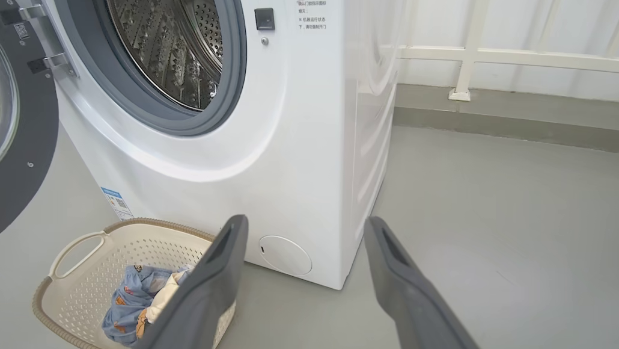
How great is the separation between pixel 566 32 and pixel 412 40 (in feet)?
1.437

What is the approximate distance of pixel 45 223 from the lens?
0.760m

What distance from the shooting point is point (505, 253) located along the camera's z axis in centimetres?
59.8

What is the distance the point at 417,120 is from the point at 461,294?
25.57 inches

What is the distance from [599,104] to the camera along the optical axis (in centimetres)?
96.7

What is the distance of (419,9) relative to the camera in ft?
3.213

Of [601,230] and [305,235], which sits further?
[601,230]

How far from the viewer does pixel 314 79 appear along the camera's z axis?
313mm

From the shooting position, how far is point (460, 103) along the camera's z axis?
3.359 feet

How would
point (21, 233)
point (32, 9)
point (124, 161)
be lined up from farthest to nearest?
point (21, 233) → point (124, 161) → point (32, 9)

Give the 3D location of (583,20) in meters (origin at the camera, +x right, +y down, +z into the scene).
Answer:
(0.785, -0.440, 0.840)

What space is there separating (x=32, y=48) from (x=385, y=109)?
1.982 feet

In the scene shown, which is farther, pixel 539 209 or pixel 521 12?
pixel 521 12

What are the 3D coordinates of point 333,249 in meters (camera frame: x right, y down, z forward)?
(0.036, 0.116, 0.461)

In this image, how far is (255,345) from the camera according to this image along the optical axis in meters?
0.477

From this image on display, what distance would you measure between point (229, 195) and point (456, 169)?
0.649 meters

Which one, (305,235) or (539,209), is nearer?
(305,235)

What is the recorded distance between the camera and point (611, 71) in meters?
0.858

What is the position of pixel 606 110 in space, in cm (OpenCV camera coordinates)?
(93.4, -20.2, 93.1)

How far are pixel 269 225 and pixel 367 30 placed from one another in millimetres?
318

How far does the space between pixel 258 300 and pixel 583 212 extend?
745 mm

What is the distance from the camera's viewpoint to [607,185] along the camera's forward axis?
0.743m

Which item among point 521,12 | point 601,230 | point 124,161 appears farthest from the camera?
point 521,12
